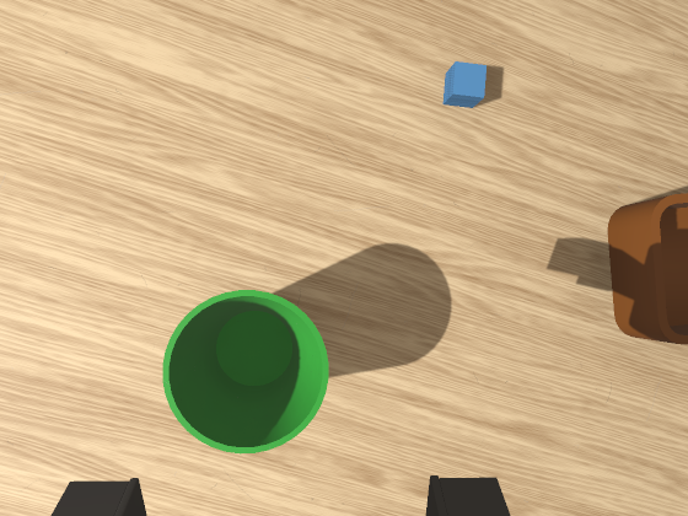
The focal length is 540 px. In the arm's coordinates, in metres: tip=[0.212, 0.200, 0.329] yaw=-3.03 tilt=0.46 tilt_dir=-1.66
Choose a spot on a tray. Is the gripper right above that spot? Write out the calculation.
Tray: at (686, 268)
Where the gripper would land: (279, 359)
Error right in the image ≈ 0.288 m
Error up in the image ≈ 0.059 m
Image right, in the arm's axes = (cos(yaw), sin(yaw)) = (cos(-3.03), sin(-3.03)) = (-0.994, -0.111)
Image up, in the arm's axes = (-sin(yaw), cos(yaw)) = (0.111, -0.994)
Move = error right × image right + error up × image up = 0.288 × (-0.994, -0.111) + 0.059 × (0.111, -0.994) = (-0.280, -0.091) m
New position = tip + move = (0.212, 0.200) + (-0.280, -0.091) = (-0.068, 0.109) m
Distance to move = √((-0.280)² + (-0.091)²) = 0.294 m
Lined up (within 0.02 m)? 0.294 ≥ 0.02, so no
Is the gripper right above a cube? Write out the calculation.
Cube: at (465, 85)
Where the gripper would land: (279, 359)
Error right in the image ≈ 0.118 m
Error up in the image ≈ 0.176 m
Image right, in the arm's axes = (cos(yaw), sin(yaw)) = (cos(-3.03), sin(-3.03)) = (-0.994, -0.111)
Image up, in the arm's axes = (-sin(yaw), cos(yaw)) = (0.111, -0.994)
Move = error right × image right + error up × image up = 0.118 × (-0.994, -0.111) + 0.176 × (0.111, -0.994) = (-0.098, -0.188) m
New position = tip + move = (0.212, 0.200) + (-0.098, -0.188) = (0.114, 0.012) m
Distance to move = √((-0.098)² + (-0.188)²) = 0.212 m
Lined up (within 0.02 m)? 0.212 ≥ 0.02, so no
